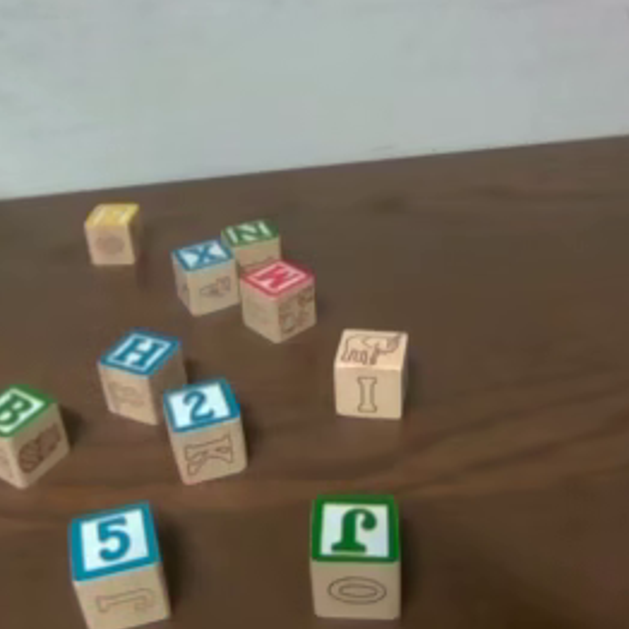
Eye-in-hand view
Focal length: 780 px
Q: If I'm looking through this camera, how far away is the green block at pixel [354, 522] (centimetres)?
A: Around 27.2 cm.
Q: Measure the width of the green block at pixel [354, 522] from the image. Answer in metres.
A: Around 0.029 m.
